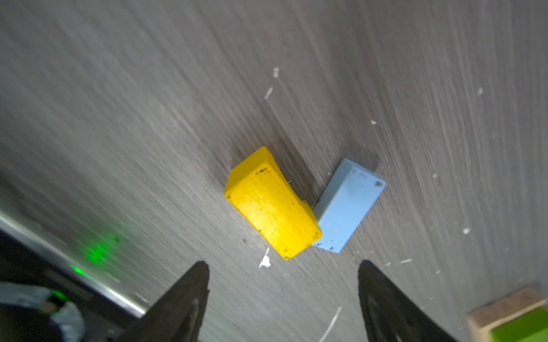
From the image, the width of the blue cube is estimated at 3.1 centimetres.
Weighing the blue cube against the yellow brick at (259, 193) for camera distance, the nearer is the yellow brick.
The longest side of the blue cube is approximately 6.1 centimetres.
